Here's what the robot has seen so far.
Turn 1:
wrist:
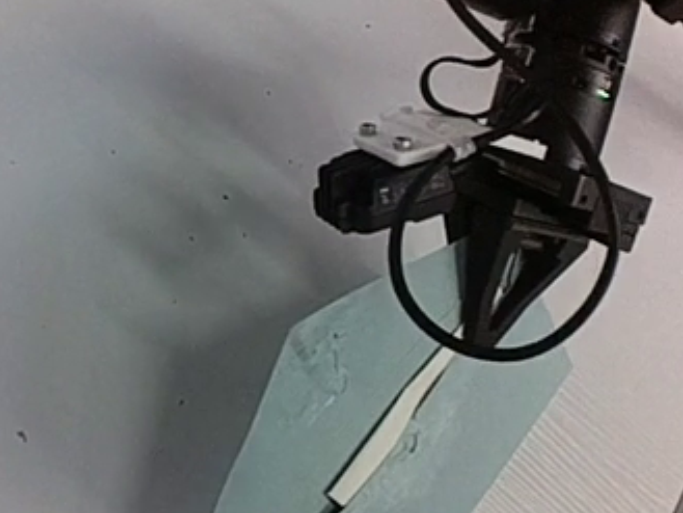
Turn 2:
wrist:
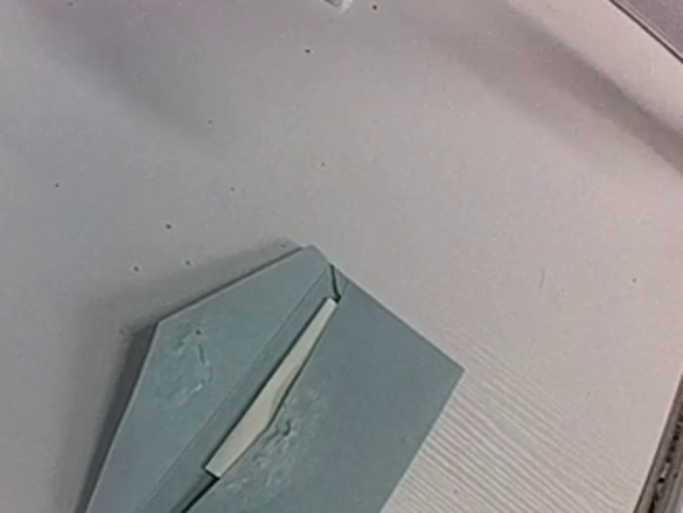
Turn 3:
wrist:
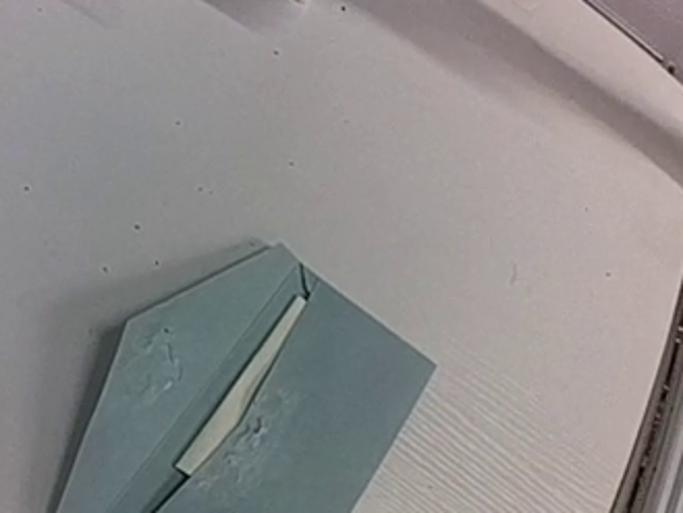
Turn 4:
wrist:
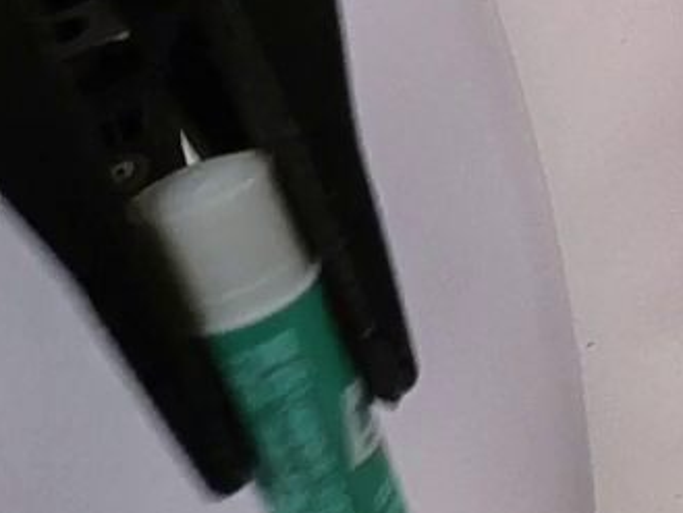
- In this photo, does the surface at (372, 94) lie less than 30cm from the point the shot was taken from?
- no
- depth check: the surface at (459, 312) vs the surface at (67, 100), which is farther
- My answer is the surface at (459, 312).
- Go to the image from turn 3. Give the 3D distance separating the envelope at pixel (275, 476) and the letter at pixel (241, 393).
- It's about 5.1cm.
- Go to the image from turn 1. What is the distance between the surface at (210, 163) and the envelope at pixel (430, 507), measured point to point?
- 23.9cm
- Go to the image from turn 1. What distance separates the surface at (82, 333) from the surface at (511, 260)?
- roughly 22.6cm
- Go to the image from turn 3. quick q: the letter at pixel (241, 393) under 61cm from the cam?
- yes
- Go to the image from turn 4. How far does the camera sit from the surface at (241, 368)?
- 7.8cm.
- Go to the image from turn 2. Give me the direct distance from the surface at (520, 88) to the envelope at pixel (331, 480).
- Just about 37.0cm.
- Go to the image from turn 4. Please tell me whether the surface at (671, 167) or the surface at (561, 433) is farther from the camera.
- That would be the surface at (561, 433).
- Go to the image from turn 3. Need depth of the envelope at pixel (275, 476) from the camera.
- Estimated at 38.0cm.
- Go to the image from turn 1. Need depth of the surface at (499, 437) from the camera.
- 33.4cm from the camera.
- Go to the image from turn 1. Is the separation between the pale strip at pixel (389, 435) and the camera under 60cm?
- yes
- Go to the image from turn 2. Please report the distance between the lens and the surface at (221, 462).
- It's about 37.0cm away.
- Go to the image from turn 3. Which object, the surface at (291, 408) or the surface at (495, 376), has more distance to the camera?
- Probably the surface at (495, 376).
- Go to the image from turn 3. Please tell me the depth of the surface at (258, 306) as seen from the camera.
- Maybe 42.2cm.
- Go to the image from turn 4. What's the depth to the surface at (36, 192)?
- Around 6.5cm.
